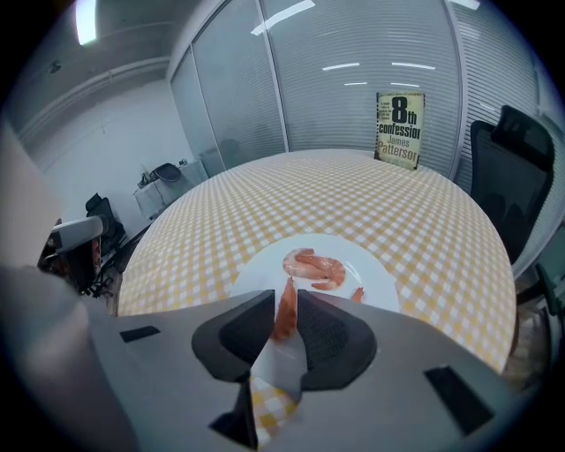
The Euclidean distance from the round white plate at <375, 283> to pixel <365, 127> measures 83.9 centimeters.
The Euclidean distance from the round table at <353, 191> to pixel <259, 102> measures 110.7 centimeters.
The Euclidean distance from pixel <364, 138> to pixel <317, 278> measures 84.7 centimeters.
The Euclidean distance from pixel <381, 141> to pixel <393, 209> measures 37.3 centimeters.
The range from the camera to the round table at <353, 191> is 25.8 centimeters.
The distance from the camera to the round white plate at <375, 283> is 10.5 centimeters.
In the depth comparison of pixel <317, 278> and pixel <381, 141>, the closer one is pixel <317, 278>.
